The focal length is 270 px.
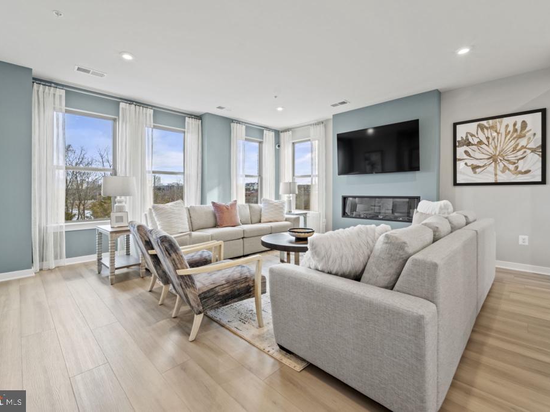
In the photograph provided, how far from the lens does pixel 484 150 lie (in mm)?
4004

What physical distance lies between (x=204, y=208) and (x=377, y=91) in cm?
339

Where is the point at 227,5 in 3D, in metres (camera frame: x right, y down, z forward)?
(-0.40, -1.69, 2.25)

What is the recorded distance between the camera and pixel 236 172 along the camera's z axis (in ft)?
19.4

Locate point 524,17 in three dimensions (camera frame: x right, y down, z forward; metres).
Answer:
(2.25, -1.71, 2.49)

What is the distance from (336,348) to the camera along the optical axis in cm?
141

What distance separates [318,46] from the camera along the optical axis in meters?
2.93

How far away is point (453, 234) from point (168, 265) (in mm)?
2017

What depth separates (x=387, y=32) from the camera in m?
2.69

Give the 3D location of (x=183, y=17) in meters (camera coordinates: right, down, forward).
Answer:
(-0.82, -1.70, 2.40)

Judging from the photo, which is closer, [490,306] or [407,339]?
[407,339]

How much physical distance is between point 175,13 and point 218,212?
289 cm

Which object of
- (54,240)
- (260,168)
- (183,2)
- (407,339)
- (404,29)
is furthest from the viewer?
(260,168)

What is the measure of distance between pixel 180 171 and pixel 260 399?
181 inches

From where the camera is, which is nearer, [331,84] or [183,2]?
[183,2]

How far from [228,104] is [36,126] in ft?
9.24

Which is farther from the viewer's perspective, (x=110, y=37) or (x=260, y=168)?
(x=260, y=168)

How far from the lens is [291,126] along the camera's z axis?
6.62 meters

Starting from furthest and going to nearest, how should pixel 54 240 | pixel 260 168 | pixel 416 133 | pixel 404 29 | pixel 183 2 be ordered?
pixel 260 168, pixel 416 133, pixel 54 240, pixel 404 29, pixel 183 2

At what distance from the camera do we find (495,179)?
3923mm

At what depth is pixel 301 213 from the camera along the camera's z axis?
5834 millimetres

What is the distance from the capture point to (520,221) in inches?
149

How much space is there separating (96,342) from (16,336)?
654 mm
